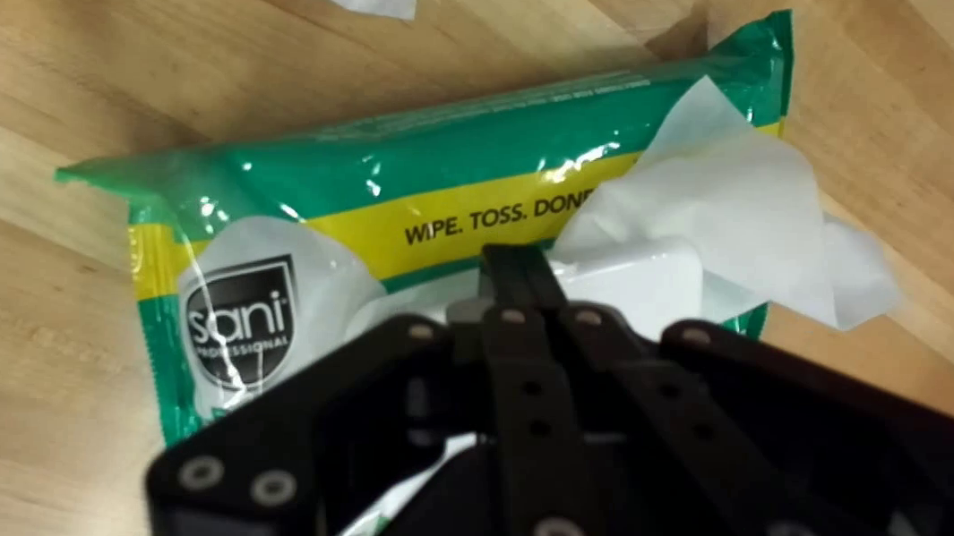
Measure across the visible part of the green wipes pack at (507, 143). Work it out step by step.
Real size: about 22.9 cm
Edges: (137, 297), (790, 26)
Size in the image = sqrt((790 - 137)^2 + (297 - 26)^2) = 707 px
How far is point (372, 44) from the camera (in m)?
0.215
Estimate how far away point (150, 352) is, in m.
0.191
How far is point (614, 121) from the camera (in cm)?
19.5
